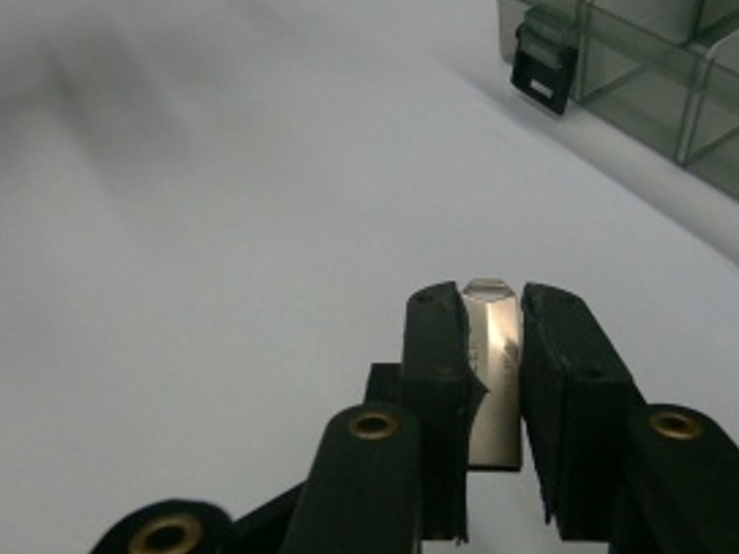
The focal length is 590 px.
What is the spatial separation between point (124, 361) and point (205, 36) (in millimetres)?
189

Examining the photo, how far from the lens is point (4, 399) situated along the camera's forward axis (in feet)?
0.599

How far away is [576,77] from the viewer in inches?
8.18

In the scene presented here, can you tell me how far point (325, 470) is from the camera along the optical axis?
0.199 ft

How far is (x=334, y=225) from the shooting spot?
20.3cm

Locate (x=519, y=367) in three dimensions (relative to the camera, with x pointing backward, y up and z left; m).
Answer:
(-0.092, -0.014, -0.024)

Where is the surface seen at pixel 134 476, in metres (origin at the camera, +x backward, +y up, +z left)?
(-0.157, -0.051, 0.059)

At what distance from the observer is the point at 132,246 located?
21.5cm

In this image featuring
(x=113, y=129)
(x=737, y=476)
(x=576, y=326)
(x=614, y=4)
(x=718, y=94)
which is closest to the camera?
(x=737, y=476)

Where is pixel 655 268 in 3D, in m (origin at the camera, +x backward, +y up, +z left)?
(-0.165, 0.003, -0.084)

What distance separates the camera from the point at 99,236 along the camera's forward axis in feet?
0.730

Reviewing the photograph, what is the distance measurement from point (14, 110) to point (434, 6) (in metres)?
0.199

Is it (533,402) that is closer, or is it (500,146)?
(533,402)

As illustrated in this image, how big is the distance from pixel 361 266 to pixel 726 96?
11.6 cm

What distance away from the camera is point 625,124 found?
20.1cm

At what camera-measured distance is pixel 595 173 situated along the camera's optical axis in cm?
19.5

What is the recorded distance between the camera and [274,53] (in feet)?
0.933

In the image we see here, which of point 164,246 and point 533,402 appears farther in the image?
point 164,246

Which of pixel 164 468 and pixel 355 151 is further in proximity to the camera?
pixel 355 151

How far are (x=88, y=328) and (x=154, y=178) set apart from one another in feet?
0.227

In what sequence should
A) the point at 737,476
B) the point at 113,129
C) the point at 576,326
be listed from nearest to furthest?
the point at 737,476 → the point at 576,326 → the point at 113,129

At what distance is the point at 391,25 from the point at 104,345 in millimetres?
190

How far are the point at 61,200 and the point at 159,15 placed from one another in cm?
14.2
